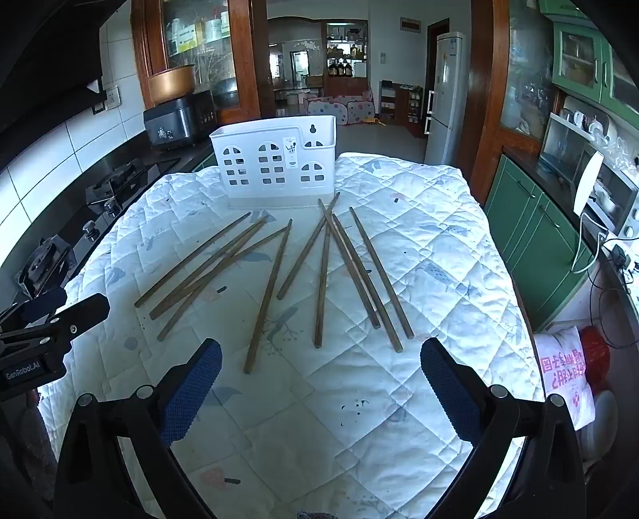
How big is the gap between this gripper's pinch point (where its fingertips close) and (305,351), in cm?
11.4

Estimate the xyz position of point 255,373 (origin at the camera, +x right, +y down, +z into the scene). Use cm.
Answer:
(-6.1, 9.8, 21.9)

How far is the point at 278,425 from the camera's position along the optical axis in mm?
184

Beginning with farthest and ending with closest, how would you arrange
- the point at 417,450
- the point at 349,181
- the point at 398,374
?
1. the point at 349,181
2. the point at 398,374
3. the point at 417,450

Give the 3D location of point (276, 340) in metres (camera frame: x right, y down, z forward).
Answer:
(-0.043, 0.070, 0.243)

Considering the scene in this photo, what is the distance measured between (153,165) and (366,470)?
1.101 m

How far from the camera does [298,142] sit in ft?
1.053

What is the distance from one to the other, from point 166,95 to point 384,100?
12.896 ft

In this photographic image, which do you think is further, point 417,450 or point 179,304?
point 179,304

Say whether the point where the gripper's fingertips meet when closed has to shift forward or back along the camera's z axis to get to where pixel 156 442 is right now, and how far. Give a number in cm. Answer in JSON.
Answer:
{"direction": "back", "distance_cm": 8.8}

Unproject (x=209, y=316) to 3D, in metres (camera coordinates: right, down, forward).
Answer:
(-0.127, 0.052, 0.265)

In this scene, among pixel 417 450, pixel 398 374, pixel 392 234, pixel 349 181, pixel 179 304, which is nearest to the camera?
pixel 417 450

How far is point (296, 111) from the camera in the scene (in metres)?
3.905

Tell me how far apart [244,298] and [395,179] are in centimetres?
36.7

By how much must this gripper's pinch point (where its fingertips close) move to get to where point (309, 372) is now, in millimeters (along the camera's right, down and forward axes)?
(-10, 59, 89)

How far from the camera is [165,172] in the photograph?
0.673m

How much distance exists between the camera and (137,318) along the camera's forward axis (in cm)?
26.2

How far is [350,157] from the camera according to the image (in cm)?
50.6

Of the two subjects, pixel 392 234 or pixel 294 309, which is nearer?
pixel 294 309

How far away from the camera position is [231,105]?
3.153 ft

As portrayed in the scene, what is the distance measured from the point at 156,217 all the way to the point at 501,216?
1405 millimetres

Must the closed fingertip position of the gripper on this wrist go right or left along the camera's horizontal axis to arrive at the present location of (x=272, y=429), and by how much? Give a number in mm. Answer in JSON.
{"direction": "left", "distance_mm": 41}

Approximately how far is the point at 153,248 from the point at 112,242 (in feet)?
0.514

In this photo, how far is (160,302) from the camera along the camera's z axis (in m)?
0.281

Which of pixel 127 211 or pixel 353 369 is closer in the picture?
pixel 353 369

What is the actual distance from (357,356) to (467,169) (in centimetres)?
133.5

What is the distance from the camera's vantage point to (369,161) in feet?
1.615
